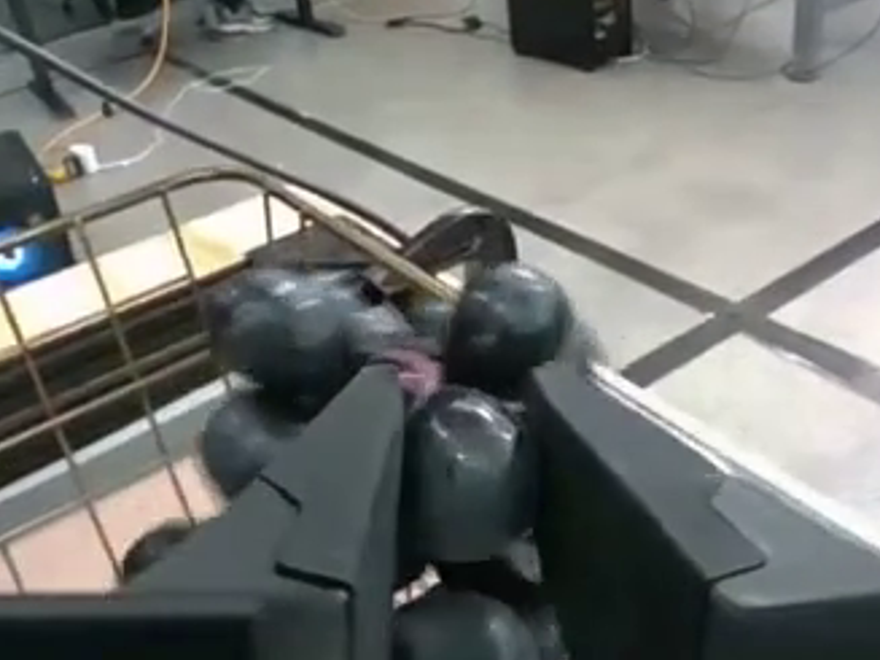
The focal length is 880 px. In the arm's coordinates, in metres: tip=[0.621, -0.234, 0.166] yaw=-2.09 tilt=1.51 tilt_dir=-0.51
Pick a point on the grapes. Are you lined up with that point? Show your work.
Grapes: at (472, 480)
Where the gripper would land if lowered vertically: (483, 408)
Error right in the picture: about -0.003 m
Error up in the picture: about -0.018 m
Picture right, in the arm's axes = (cos(yaw), sin(yaw)) = (cos(-2.09), sin(-2.09)) = (-0.496, -0.868)
Picture up, in the arm's axes = (-sin(yaw), cos(yaw)) = (0.868, -0.496)
Move = error right * picture right + error up * picture up = -0.003 * (-0.496, -0.868) + (-0.018) * (0.868, -0.496) = (-0.014, 0.012) m
Goal = tip + move = (0.621, -0.234) + (-0.014, 0.012) = (0.607, -0.222) m
Length of the move = sqrt((-0.014)^2 + 0.012^2) = 0.018 m
Lined up (within 0.02 m)? 0.018 < 0.02, so yes
